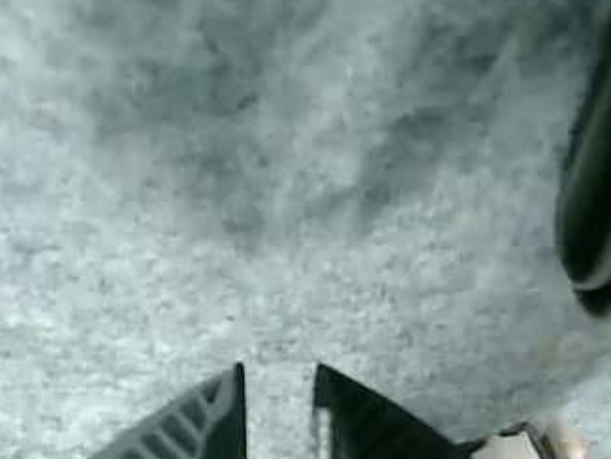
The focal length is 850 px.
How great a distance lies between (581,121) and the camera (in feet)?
0.414

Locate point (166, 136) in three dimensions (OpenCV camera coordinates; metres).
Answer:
(-0.019, -0.012, 0.115)

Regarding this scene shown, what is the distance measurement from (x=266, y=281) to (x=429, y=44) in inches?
2.07

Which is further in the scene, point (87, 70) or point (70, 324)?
point (70, 324)

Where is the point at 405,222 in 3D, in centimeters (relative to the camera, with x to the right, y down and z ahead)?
(1.6, -0.1, 13.8)

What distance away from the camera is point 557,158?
132mm

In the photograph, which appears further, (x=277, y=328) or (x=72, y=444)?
(x=72, y=444)

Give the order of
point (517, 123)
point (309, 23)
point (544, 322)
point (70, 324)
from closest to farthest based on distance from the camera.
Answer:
point (309, 23) < point (517, 123) < point (70, 324) < point (544, 322)

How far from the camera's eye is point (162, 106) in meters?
0.111

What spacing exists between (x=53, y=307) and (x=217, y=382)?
0.034 m

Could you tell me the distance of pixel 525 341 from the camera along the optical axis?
17.6 cm

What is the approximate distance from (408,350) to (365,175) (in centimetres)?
5.5

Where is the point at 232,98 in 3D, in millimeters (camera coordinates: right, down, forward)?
(-10, -17, 112)

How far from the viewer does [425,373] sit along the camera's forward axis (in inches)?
7.04

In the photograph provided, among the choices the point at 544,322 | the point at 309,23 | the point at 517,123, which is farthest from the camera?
the point at 544,322

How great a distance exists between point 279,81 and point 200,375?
74 mm

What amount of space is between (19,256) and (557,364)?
11.7cm

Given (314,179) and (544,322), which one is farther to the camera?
(544,322)

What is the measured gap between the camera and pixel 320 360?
0.167m

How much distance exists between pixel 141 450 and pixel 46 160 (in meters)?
0.040

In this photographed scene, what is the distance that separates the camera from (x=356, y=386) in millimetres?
123

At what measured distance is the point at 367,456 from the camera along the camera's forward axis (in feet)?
0.349

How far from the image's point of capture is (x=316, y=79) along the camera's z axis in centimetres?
11.1
